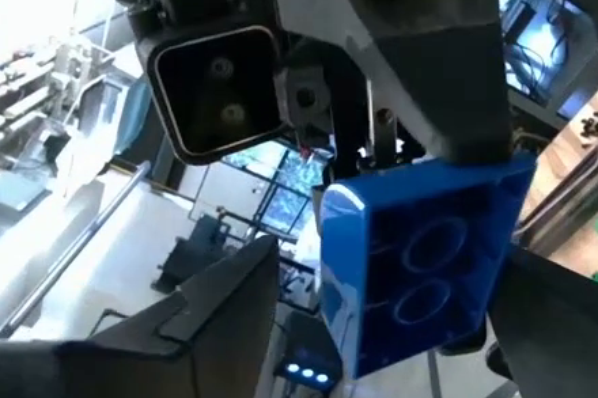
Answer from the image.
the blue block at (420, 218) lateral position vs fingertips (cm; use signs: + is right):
0.4
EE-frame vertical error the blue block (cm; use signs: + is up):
2.3
